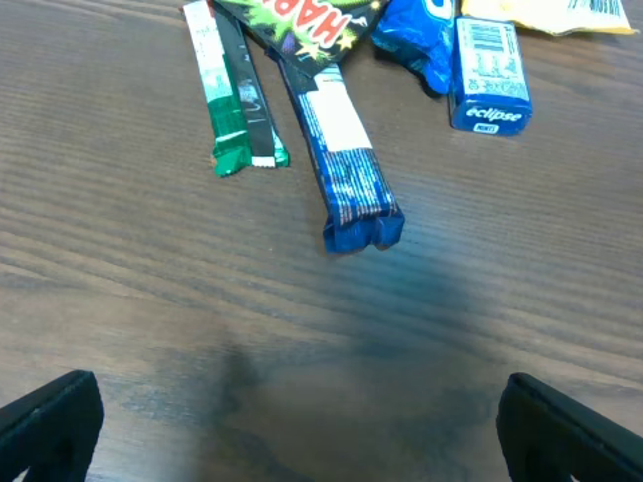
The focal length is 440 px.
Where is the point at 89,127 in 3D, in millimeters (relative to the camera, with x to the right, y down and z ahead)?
(-126, -61, 227)

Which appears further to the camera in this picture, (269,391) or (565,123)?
(565,123)

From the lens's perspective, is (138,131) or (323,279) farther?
(138,131)

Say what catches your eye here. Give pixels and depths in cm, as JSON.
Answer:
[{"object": "blue bar", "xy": [347, 174], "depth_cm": 20.2}]

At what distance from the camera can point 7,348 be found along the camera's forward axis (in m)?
0.17

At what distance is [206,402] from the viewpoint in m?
0.17

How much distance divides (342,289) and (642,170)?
7.39 inches

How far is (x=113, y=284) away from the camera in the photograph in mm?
186

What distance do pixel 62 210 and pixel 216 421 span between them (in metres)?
0.12

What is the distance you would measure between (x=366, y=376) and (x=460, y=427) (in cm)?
4.1

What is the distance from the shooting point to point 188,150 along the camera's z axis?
0.23 m

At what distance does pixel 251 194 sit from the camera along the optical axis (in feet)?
0.71

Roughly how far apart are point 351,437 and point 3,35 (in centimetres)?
30.4

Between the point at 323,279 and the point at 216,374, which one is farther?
the point at 323,279

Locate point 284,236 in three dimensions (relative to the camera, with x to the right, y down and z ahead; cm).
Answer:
(-1.8, -0.2, 20.7)

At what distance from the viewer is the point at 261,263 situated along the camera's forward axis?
0.20 m

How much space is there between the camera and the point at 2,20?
26.1cm

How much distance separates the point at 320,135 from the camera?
21.2cm
